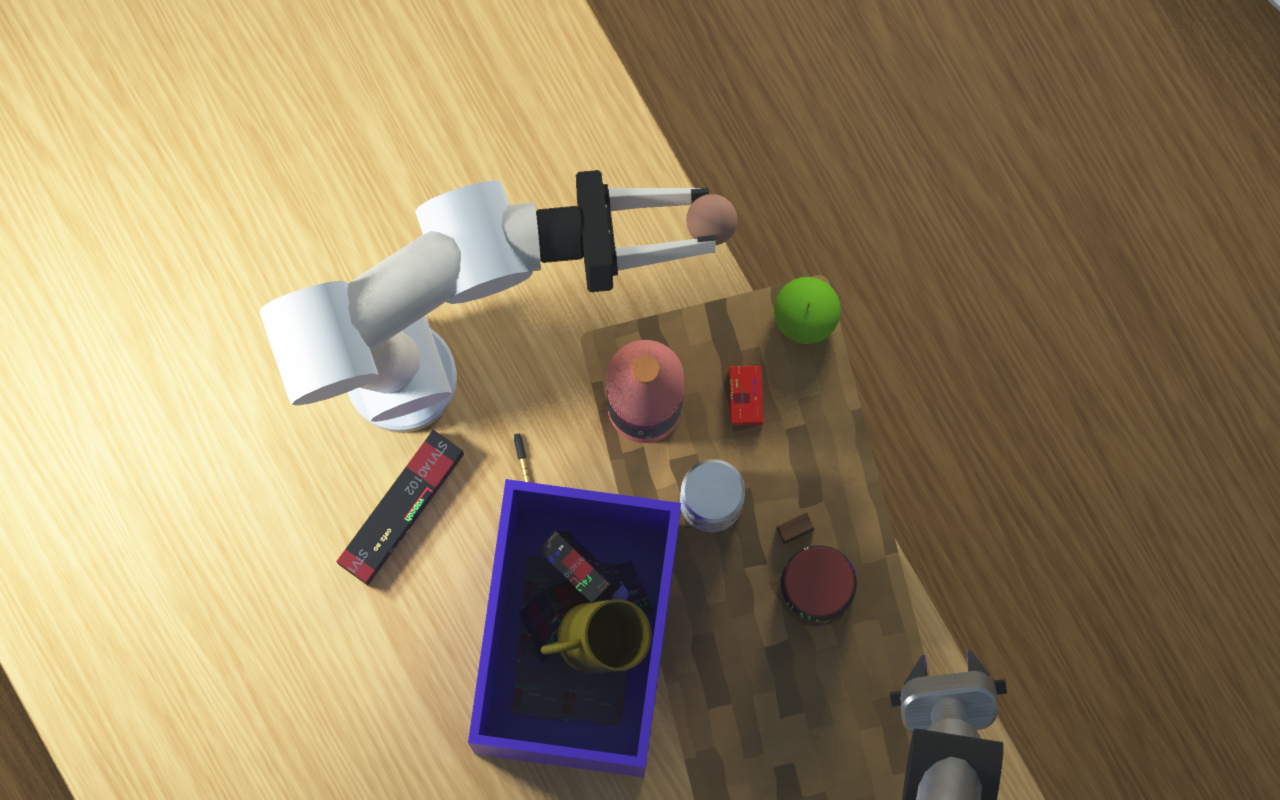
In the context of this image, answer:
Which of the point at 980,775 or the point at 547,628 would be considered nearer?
the point at 980,775

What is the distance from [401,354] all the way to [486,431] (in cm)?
26.5

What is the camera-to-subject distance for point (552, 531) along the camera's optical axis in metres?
5.271

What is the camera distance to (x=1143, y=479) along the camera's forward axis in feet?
19.596

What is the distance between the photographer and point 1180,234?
19.744 ft

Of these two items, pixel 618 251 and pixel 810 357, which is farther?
pixel 810 357

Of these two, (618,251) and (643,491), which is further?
(643,491)

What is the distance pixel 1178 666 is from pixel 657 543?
980mm

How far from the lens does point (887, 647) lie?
17.246 ft

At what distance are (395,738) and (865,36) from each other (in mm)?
1338

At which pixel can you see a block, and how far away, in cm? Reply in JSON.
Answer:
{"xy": [795, 528], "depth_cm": 524.8}

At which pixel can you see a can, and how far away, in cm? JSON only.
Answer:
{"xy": [712, 495], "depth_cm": 517.0}

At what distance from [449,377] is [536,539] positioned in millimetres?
216

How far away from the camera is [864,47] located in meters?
6.052

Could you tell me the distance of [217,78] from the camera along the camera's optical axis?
534.8 cm

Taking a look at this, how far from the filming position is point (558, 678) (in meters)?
5.238

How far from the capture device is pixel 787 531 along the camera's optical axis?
5.248m

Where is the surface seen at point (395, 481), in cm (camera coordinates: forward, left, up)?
(524.4, 28.6, -9.5)

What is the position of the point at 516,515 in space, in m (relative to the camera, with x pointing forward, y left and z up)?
(5.242, 0.144, -0.135)
